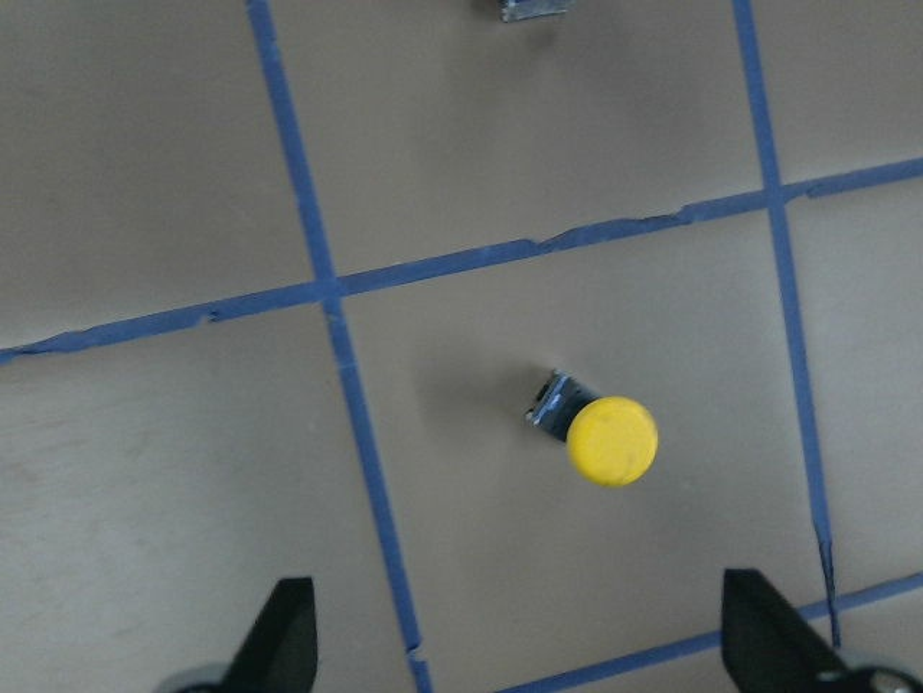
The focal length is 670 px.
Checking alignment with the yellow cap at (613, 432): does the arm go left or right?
Right
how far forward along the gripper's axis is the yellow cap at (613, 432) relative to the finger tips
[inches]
4.7 inches
